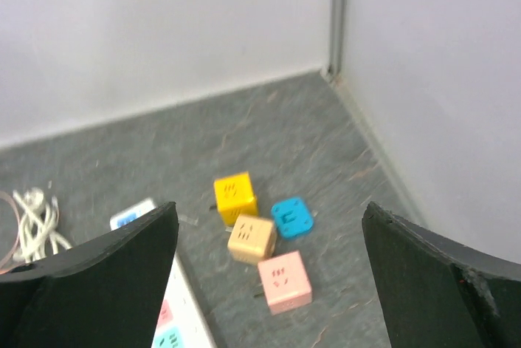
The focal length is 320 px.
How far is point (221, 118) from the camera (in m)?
0.703
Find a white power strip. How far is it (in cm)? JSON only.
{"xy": [182, 331], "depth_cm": 42.0}
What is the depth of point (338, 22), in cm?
69.3
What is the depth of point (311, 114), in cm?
68.0
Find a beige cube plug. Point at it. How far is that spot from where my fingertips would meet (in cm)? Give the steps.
Where the fingertips would meet: pixel (270, 207), depth ~ 15.0 cm
Beige cube plug: pixel (254, 233), depth ~ 46.3 cm
Forward = object depth - fingertip depth = 46.3 - 15.0 = 31.3 cm
Right of the fingertips ~ -2.6 cm
Down from the fingertips ~ 7.3 cm
Total distance = sqrt(forward**2 + right**2 + down**2) = sqrt(31.3**2 + (-2.6)**2 + 7.3**2) = 32.2 cm
